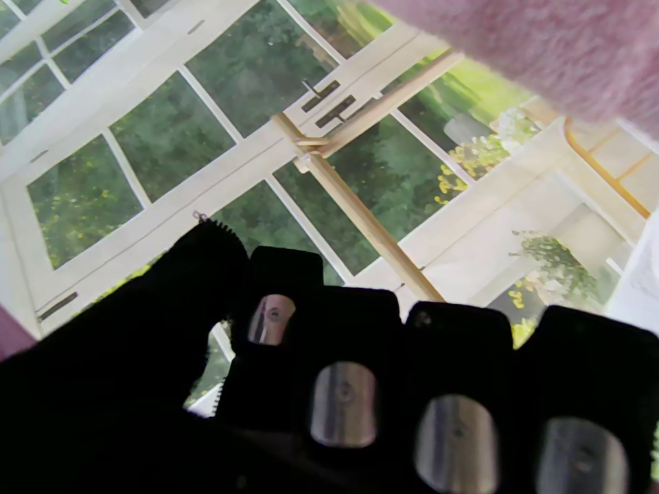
how far past the spot at (642, 317) is the spot at (40, 178), depth-wise
Use centimetres. No need to be exact. Number only.
19
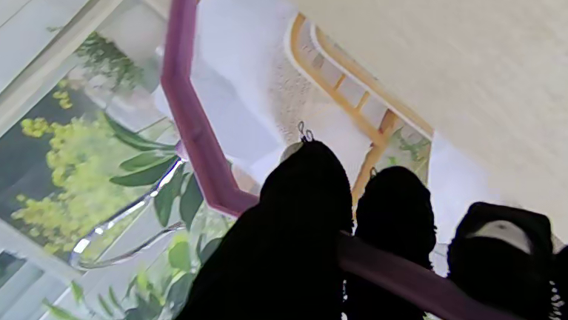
how far past the spot at (512, 158) is the spot at (70, 27), depth-wise
Use centimetres. No need to be exact. Number only.
22
